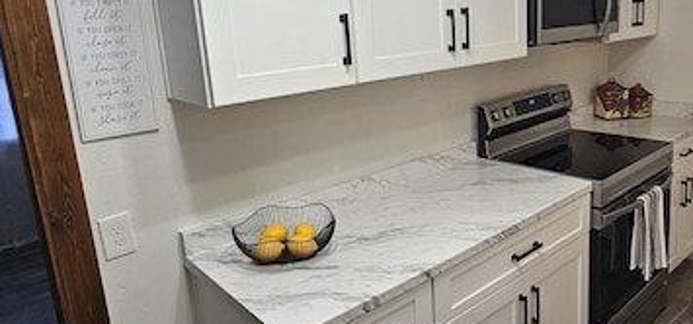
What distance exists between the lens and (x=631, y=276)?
2218mm

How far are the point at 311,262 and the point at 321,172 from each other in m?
0.49

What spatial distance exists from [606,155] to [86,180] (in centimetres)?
197

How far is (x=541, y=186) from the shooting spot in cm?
189

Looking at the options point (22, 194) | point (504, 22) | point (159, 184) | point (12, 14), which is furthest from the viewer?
point (22, 194)

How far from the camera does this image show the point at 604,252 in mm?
2002

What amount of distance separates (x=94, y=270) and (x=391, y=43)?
1052 mm

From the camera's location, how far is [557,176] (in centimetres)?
197

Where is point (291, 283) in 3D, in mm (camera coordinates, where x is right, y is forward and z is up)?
(-129, 1408, -308)

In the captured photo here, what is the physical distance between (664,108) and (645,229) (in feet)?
3.84

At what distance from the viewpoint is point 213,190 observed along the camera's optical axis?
1.72m

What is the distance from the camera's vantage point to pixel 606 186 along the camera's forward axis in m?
1.90

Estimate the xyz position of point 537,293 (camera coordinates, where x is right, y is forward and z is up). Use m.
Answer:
(0.67, 1.79, -0.46)

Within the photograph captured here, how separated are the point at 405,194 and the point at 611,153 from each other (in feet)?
3.38

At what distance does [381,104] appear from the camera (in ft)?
6.72

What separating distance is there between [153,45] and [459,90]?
50.5 inches

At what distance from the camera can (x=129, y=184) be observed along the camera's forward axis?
158cm

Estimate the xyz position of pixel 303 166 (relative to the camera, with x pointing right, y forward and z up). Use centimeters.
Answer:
(-14, 189, -1)

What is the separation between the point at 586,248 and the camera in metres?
1.96

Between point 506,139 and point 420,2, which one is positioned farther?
point 506,139

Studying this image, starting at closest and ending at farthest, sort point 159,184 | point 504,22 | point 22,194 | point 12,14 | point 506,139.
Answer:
1. point 12,14
2. point 159,184
3. point 504,22
4. point 506,139
5. point 22,194

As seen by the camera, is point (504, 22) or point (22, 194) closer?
point (504, 22)

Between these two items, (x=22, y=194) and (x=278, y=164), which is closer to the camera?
(x=278, y=164)
